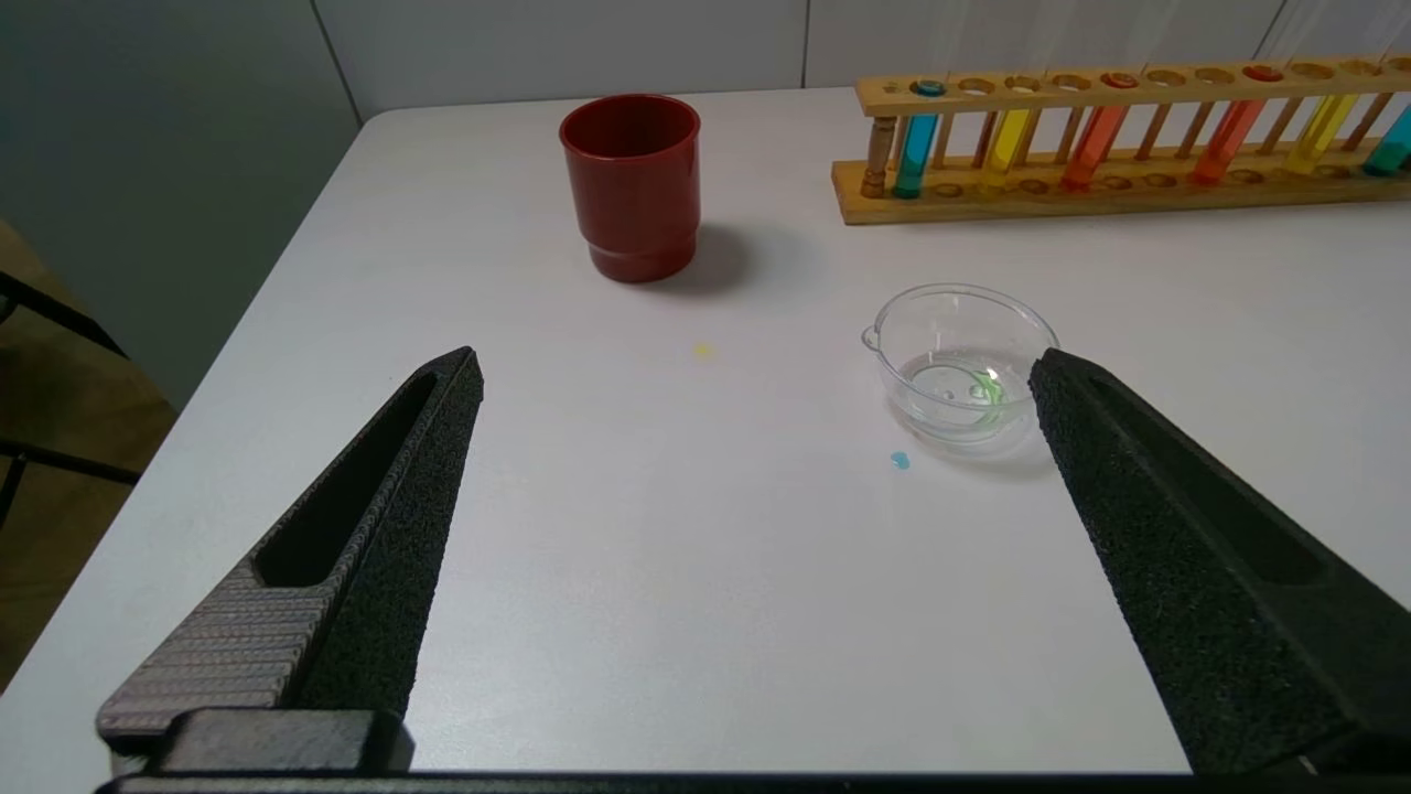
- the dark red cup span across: 0.074 meters
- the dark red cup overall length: 0.114 meters
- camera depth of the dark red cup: 0.451 meters
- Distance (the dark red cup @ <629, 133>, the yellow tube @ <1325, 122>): 0.452 meters
